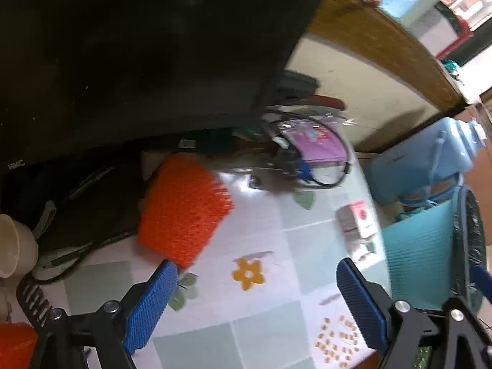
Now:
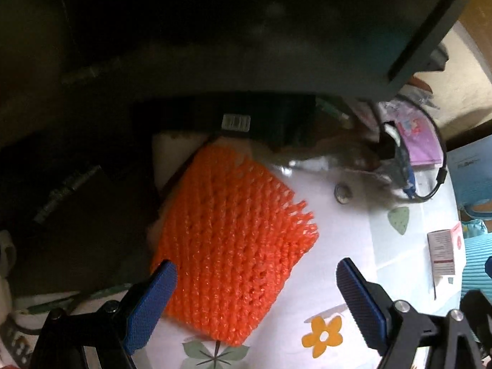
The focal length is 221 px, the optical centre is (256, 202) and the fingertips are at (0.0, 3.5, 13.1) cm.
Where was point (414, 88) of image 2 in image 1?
[313, 107]
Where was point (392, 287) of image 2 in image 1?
[302, 246]
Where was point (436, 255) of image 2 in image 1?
[344, 225]
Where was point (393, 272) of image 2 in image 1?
[300, 235]
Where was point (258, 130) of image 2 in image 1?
[198, 147]
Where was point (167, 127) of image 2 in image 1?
[148, 147]
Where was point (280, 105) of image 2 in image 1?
[210, 133]
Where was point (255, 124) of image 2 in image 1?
[197, 144]
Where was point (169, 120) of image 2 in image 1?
[148, 144]
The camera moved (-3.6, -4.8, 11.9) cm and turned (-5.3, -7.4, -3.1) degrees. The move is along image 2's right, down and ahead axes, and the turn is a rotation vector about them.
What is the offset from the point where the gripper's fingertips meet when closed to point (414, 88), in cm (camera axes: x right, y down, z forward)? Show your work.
Match in image 1: (313, 107)
Lens distortion: too large to triangulate
Depth ≈ 18.5 cm
Right of the camera ≈ 18.8 cm
Down from the camera ≈ -13.5 cm
Offset = (right, down, depth) - fingertips = (18.8, -13.5, 18.5) - (0.0, 3.5, 13.1) = (18.8, -17.0, 5.4) cm
Between the fingers? no
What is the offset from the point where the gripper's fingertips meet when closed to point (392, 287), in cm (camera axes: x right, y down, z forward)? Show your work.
Match in image 1: (302, 246)
Lens distortion: too large to triangulate
Depth ≈ 18.0 cm
Right of the camera ≈ 13.8 cm
Down from the camera ≈ 8.7 cm
Offset = (right, down, depth) - fingertips = (13.8, 8.7, 18.0) - (0.0, 3.5, 13.1) = (13.8, 5.2, 4.9) cm
Between the fingers? no
